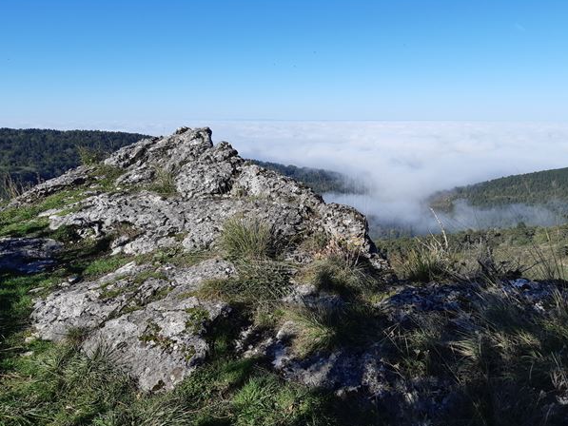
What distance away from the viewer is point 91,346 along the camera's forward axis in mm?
4415

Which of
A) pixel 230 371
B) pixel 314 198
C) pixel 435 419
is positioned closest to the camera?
pixel 435 419

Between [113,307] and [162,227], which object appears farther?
[162,227]

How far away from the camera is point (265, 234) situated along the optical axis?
19.3ft

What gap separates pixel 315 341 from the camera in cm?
422

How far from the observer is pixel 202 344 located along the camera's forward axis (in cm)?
426

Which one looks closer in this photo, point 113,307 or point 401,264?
point 113,307

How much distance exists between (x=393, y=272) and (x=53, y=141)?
8465cm

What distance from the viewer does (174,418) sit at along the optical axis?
3.38m

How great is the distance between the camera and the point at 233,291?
5023mm

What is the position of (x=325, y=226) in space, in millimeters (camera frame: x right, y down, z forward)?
(658, 218, 6369)

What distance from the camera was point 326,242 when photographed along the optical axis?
6113mm

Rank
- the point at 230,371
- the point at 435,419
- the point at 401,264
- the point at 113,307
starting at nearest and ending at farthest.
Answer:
the point at 435,419, the point at 230,371, the point at 113,307, the point at 401,264

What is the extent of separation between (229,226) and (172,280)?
1.15 meters

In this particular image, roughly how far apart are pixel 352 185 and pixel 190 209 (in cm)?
290

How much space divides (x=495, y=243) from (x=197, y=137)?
266 inches

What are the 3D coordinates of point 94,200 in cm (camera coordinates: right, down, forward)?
(-373, -25, 802)

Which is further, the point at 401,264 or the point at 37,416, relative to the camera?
the point at 401,264

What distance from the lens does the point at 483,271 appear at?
531 cm

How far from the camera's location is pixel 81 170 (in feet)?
33.5

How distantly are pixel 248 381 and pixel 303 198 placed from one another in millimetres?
3877

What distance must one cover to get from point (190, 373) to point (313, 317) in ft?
4.53

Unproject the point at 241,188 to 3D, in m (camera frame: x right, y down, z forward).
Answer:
(-0.82, -0.47, 7.83)
